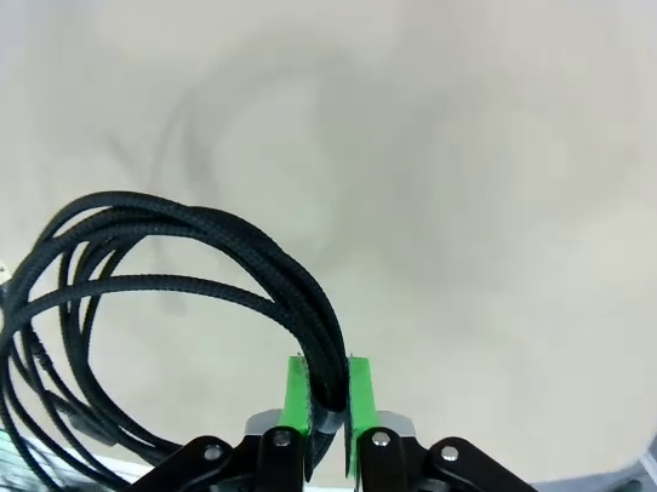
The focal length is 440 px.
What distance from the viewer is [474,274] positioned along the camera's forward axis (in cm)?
27.7

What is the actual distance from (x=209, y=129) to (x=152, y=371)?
181 mm

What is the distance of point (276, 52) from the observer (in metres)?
0.232

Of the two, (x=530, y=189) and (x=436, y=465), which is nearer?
(x=436, y=465)

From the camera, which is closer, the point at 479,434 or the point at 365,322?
the point at 365,322

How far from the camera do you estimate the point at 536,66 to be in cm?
23.3

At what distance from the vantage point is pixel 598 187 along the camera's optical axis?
0.258 m

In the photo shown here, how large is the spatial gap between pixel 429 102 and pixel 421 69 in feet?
0.064

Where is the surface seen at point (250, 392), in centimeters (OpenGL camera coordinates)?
(-5.7, -10.6, -30.7)

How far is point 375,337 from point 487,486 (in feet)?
0.668

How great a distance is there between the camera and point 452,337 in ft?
0.960

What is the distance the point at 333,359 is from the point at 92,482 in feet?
2.074

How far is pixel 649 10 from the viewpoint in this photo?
215 millimetres

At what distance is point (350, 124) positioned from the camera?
0.246 m

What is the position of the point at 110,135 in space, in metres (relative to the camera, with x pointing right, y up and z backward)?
(-0.133, 0.070, -0.245)

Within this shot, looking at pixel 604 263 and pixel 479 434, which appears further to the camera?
pixel 479 434

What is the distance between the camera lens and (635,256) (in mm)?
275
